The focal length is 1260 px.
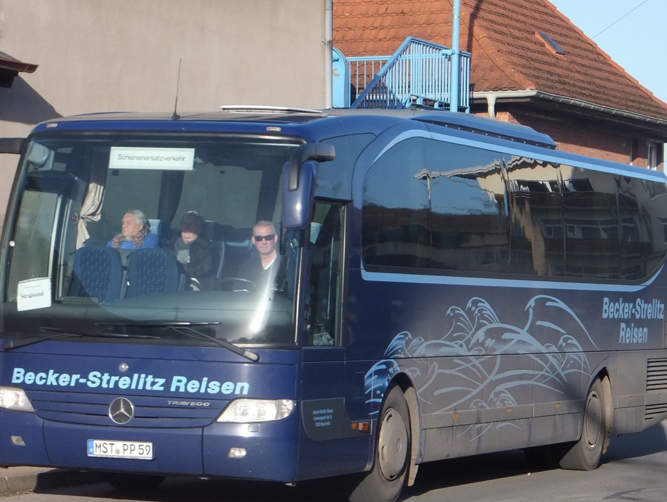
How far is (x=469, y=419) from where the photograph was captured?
455 inches

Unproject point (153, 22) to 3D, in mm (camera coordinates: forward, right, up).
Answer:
(15689, -2240, 2846)

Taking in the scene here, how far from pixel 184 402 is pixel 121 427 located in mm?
497

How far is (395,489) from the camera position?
33.6 feet

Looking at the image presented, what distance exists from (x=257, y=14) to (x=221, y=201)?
361 inches

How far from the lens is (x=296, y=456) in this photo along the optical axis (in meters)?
8.76

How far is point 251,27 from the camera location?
17.5m

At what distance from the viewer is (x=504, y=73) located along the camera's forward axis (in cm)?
2606

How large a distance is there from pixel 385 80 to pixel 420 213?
12.1 metres

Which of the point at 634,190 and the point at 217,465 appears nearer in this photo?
the point at 217,465

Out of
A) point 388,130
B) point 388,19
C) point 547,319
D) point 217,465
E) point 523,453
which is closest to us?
point 217,465

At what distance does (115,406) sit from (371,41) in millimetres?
21043

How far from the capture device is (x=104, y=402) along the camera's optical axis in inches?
352

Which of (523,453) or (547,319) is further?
(523,453)

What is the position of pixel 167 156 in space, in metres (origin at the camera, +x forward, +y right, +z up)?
(9.23, -1.21, 0.69)

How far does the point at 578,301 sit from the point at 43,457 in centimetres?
674

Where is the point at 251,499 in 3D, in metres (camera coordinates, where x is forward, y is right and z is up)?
(10.49, -0.68, -2.07)

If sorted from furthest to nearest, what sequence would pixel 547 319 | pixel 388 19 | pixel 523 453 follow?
pixel 388 19 → pixel 523 453 → pixel 547 319

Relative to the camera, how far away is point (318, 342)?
9.20 metres

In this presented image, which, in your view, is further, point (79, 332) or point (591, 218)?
point (591, 218)

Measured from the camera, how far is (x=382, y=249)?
33.5 ft

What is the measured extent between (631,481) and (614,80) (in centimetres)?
1949

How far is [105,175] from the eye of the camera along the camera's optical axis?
368 inches
